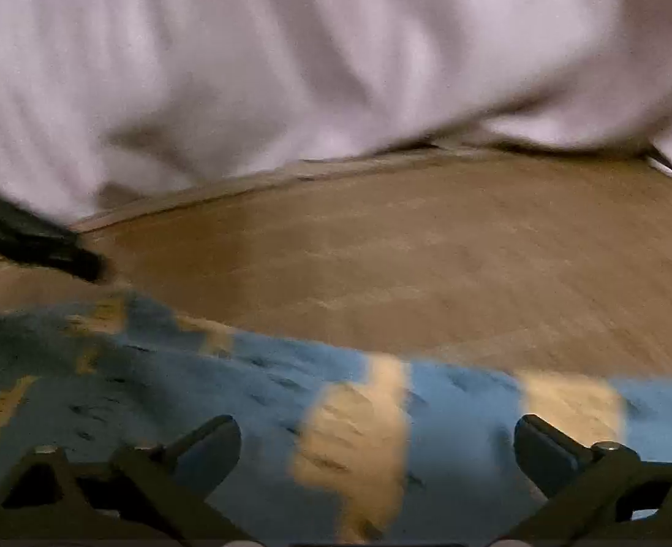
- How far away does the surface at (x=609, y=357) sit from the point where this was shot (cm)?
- 18.8 cm
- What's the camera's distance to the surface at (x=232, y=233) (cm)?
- 36.8 cm
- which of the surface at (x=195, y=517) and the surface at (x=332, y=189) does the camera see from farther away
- the surface at (x=332, y=189)
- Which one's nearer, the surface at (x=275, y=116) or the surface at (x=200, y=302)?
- the surface at (x=200, y=302)
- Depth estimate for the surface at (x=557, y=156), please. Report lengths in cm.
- 42.3 cm
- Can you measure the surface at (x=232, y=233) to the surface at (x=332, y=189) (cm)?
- 10.3 cm
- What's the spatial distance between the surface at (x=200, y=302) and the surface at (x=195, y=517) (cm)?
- 23.3 cm
